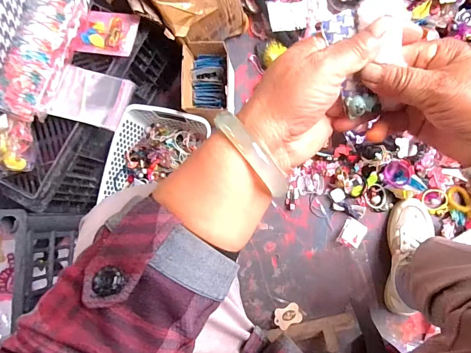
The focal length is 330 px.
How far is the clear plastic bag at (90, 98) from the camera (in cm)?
58.1
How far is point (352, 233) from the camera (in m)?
0.716
